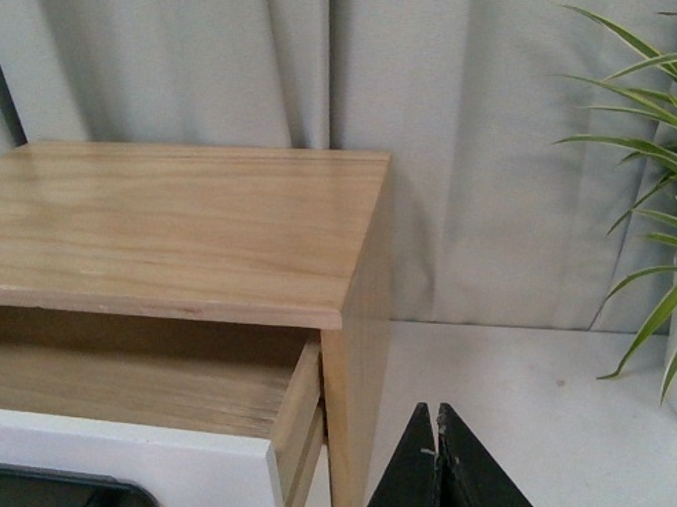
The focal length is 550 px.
How far is the drawer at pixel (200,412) from where the fingertips are? I need it in mm.
Around 247 mm.
